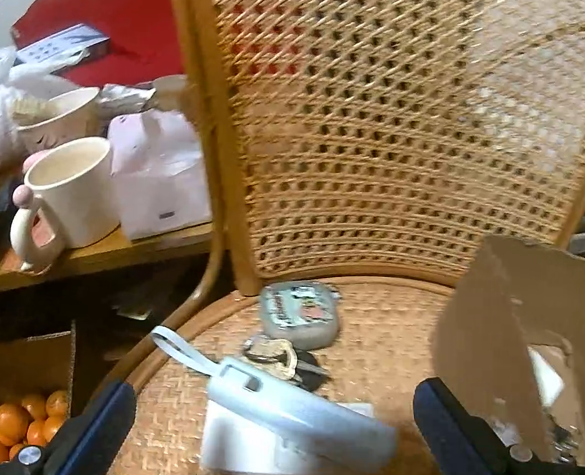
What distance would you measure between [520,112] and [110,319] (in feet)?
1.831

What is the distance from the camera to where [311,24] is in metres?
0.198

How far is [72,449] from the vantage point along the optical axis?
58 millimetres

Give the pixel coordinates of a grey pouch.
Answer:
(299,310)

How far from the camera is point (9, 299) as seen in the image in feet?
1.242

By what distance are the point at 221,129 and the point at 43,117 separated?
1.254ft

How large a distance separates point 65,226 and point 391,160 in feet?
1.004

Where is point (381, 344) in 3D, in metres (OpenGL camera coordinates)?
(0.072, -0.084, -0.258)

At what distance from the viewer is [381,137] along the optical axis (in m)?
0.245

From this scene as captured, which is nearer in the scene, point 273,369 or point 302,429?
point 302,429

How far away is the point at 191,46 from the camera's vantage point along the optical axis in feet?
0.639

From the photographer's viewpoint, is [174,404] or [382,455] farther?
[174,404]

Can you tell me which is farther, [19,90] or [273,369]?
[19,90]

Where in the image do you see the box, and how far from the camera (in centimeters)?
(530, 310), 23.3 centimeters

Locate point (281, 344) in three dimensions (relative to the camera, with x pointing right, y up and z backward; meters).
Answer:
(-0.007, -0.072, -0.224)

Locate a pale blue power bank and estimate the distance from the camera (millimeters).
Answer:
(297, 410), 167 millimeters

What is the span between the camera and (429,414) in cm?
8.8

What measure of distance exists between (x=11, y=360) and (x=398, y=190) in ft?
1.880

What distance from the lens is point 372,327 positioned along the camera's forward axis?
27.2 cm

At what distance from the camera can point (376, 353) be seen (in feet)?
0.822
